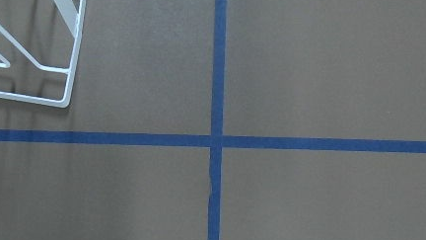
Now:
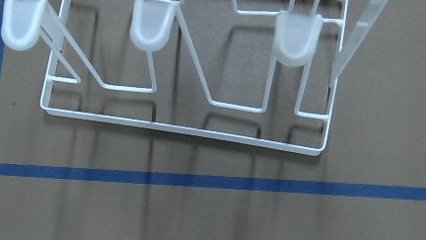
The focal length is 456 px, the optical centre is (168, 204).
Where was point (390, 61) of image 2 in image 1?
[131, 18]
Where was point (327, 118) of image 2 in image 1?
[69, 71]
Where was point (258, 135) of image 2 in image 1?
[13, 89]
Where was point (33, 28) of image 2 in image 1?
out of view
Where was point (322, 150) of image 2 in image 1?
[67, 102]
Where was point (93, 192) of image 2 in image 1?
out of view
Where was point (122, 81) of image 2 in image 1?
out of view
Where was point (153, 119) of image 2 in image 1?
out of view
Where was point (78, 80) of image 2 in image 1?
out of view
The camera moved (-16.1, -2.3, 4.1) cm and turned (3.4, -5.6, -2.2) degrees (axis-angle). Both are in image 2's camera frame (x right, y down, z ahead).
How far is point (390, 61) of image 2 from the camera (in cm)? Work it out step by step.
Match in image 1: (131, 18)
Lens distortion: small
Without the rotation = (131, 18) rotated by (-3.4, 5.6, 2.2) degrees = (182, 49)
Disparity in x = 182 - 390 = -208 px
Pixels from centre = 182 - 168 = 14 px
Depth = (focal length * move right - pixels from centre * move ahead) / disparity = (456 * (-16.1) - 14 * 4.1) / (-208) = (-7341.6 - 57.4) / (-208) = -7399 / (-208) = 35.6 cm
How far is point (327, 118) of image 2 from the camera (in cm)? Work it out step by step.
Match in image 1: (69, 71)
Lens distortion: small
Without the rotation = (69, 71) rotated by (-3.4, 5.6, 2.2) degrees = (120, 99)
Disparity in x = 120 - 327 = -207 px
Pixels from centre = 120 - 168 = -48 px
Depth = (focal length * move right - pixels from centre * move ahead) / disparity = (456 * (-16.1) - (-48) * 4.1) / (-207) = (-7341.6 - (-196.8)) / (-207) = -7144.8 / (-207) = 34.5 cm
